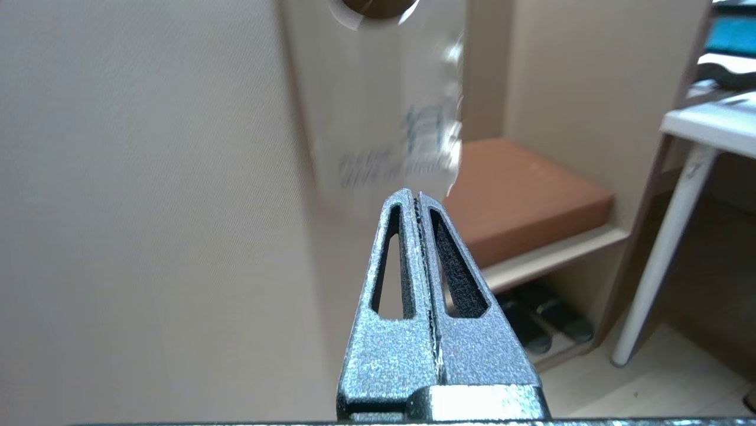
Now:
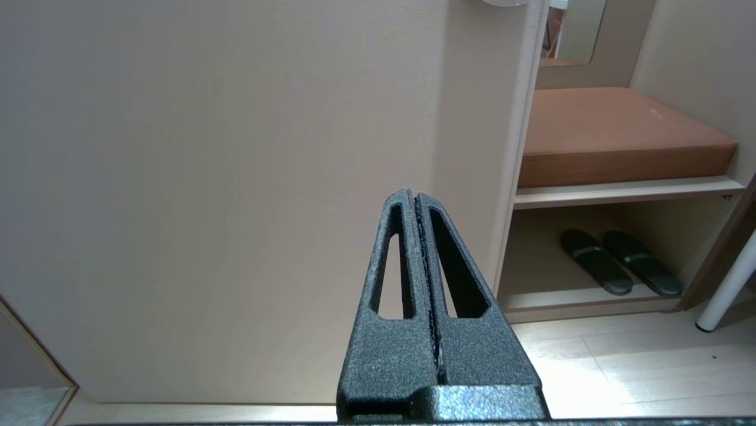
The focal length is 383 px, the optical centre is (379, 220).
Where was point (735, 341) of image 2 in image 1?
[645, 369]
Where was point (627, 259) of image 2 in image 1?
[540, 309]
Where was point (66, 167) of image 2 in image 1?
out of view
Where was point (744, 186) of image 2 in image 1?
[628, 233]
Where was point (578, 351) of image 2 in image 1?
out of view
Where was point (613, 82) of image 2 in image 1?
[487, 133]
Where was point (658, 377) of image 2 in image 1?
out of view
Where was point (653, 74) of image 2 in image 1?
[522, 123]
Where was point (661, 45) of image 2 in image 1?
[523, 96]
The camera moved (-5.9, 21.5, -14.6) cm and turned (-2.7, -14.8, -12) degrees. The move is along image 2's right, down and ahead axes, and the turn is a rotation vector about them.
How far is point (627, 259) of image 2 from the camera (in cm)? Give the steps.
In image 1: (540, 309)
Lens distortion: small
Without the rotation = (540, 309) rotated by (2.7, 14.8, 12) degrees = (645, 349)
Parallax in y = 349 - 259 = 90 px
Pixels from centre = 349 - 220 = 129 px
Depth = (focal length * move down - pixels from centre * move ahead) / parallax = (383 * 21.5 - 129 * (-14.6)) / 90 = (8234.5 - (-1883.4)) / 90 = 10117.9 / 90 = 112.4 cm
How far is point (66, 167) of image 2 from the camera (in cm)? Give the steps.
In image 1: out of view, so can't triangulate
Depth ≈ 54.6 cm
